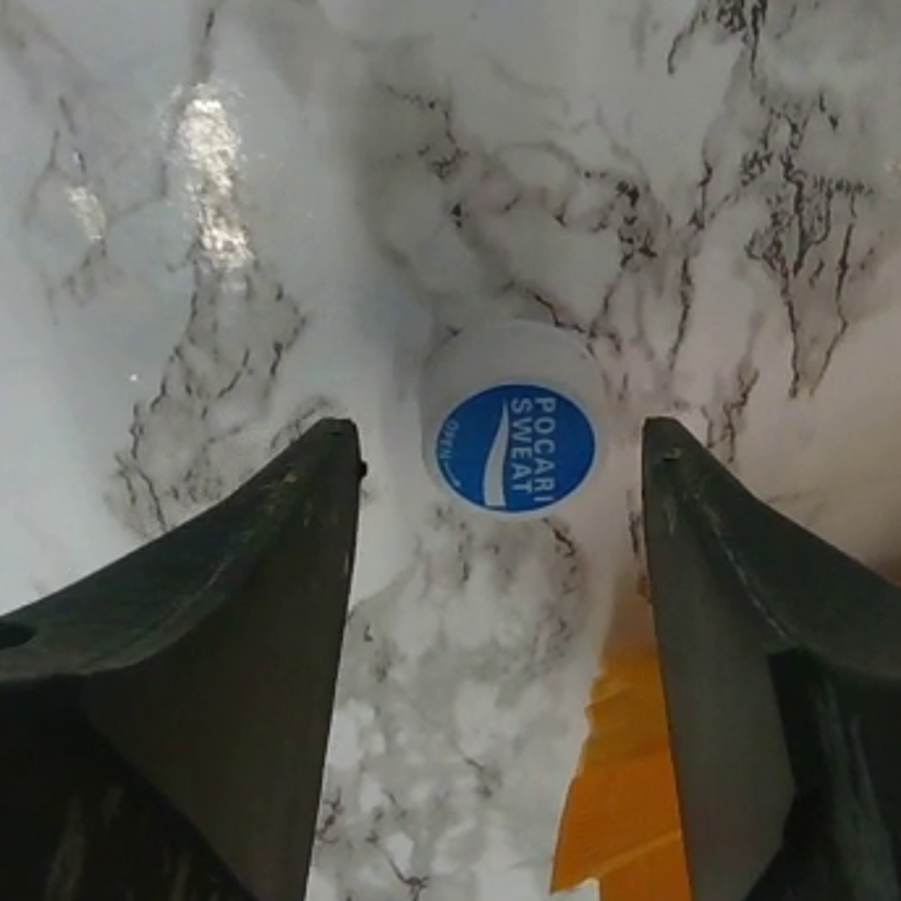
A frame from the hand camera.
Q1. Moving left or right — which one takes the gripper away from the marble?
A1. Left

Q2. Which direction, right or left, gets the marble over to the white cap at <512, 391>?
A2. Left

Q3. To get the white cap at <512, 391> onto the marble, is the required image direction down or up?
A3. Up

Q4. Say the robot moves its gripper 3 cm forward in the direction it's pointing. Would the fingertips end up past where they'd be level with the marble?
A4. No

